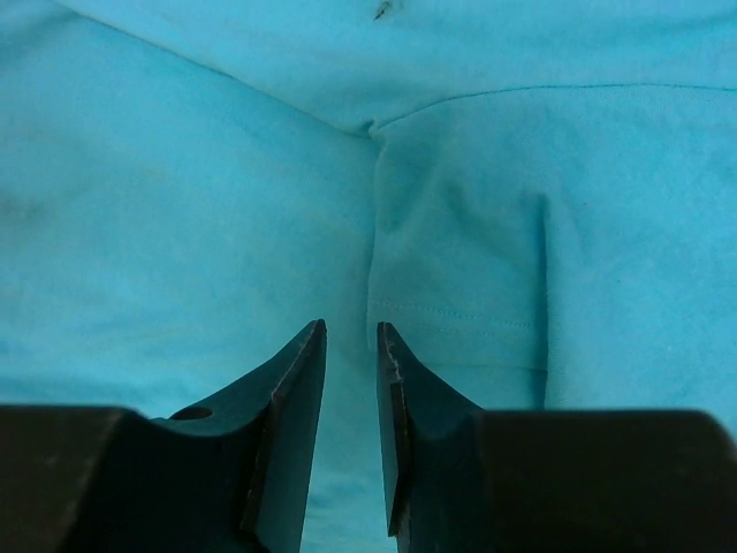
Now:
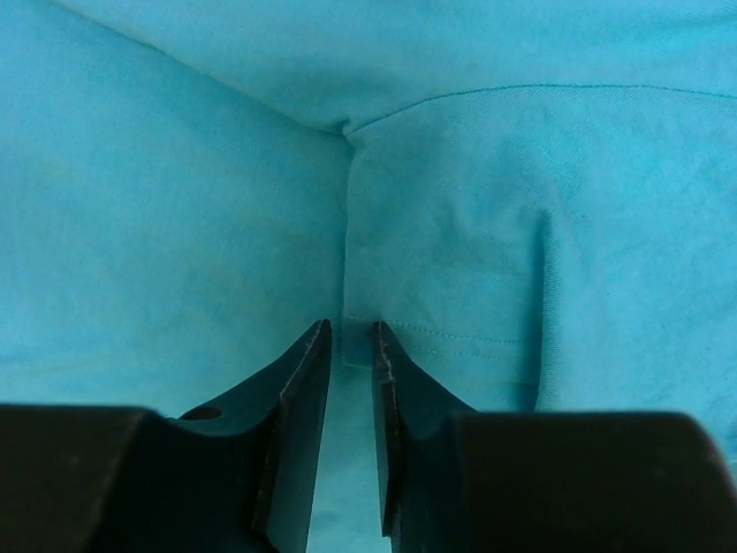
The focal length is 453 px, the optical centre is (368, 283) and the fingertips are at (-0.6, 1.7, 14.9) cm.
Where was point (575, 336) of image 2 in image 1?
[581, 320]
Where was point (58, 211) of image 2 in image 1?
[151, 205]
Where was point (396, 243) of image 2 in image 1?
[415, 229]
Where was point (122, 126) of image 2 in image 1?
[201, 137]
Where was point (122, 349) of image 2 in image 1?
[193, 322]
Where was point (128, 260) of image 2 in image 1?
[200, 247]
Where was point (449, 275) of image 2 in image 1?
[462, 258]
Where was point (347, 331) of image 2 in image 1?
[371, 315]
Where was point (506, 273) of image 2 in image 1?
[512, 256]
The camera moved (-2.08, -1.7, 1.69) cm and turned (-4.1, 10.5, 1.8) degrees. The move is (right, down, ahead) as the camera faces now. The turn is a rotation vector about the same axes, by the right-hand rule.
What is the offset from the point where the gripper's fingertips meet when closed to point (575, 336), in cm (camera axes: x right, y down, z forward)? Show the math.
In image 1: (581, 320)
Lens distortion: small
Corrected for the turn = (581, 320) rotated by (4.1, -10.5, -1.8) degrees = (487, 281)
Parallax in x = 487 - 575 = -88 px
Pixels from centre = 487 - 368 = 119 px
Depth = (focal length · move right - pixels from centre · move ahead) / parallax = (453 · (-2.08) - 119 · 1.69) / (-88) = (-942.24 - 201.11) / (-88) = -1143.35 / (-88) = 13.0 cm
Right of the camera = (x - centre x) · depth / focal length = (575 - 368) · 13.0 / 453 = 5.9 cm
Down from the camera = (y - centre y) · depth / focal length = (336 - 283) · 13.0 / 453 = 1.5 cm
From the fingertips = (right, down, depth) - fingertips = (5.9, 1.5, 13.0) - (-0.6, 1.7, 14.9) = (6.5, -0.2, -1.9) cm
Between the fingers? no
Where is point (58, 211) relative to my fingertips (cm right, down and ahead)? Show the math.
In image 1: (151, 205)
Lens distortion: small
Corrected for the turn = (151, 205) rotated by (4.1, -10.5, -1.8) degrees = (30, 169)
Parallax in y = 169 - 211 = -42 px
Pixels from centre = 169 - 283 = -114 px
Depth = (focal length · move down - pixels from centre · move ahead) / parallax = (453 · (-1.7) - (-114) · 1.69) / (-42) = (-770.1 - (-192.66)) / (-42) = -577.44 / (-42) = 13.7 cm
Right of the camera = (x - centre x) · depth / focal length = (58 - 368) · 13.7 / 453 = -9.4 cm
Down from the camera = (y - centre y) · depth / focal length = (211 - 283) · 13.7 / 453 = -2.2 cm
From the fingertips = (right, down, depth) - fingertips = (-9.4, -2.2, 13.7) - (-0.6, 1.7, 14.9) = (-8.8, -3.9, -1.2) cm
Between the fingers? no
